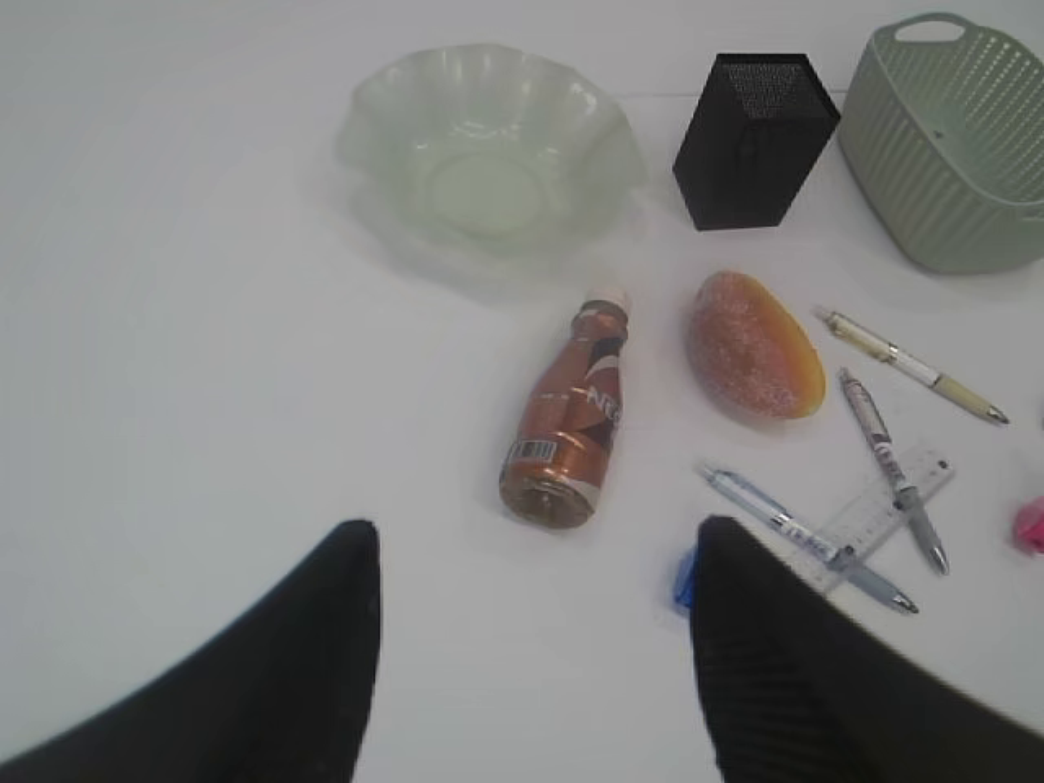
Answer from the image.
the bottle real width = 5.3 cm
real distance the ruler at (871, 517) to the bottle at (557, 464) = 20.9 cm
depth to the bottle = 43.2 cm
